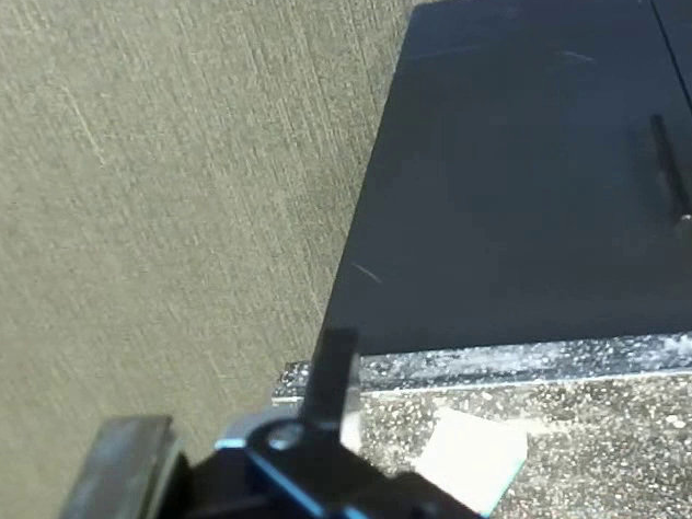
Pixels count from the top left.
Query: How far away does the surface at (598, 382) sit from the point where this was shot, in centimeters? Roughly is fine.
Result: about 47 cm
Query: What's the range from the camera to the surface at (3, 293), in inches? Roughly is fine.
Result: about 68 in
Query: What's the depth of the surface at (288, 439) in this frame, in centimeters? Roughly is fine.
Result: about 11 cm
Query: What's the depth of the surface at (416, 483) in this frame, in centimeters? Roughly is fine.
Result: about 9 cm
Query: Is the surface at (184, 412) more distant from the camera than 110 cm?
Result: yes
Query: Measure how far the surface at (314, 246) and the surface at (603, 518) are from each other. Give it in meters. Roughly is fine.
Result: about 1.00 m
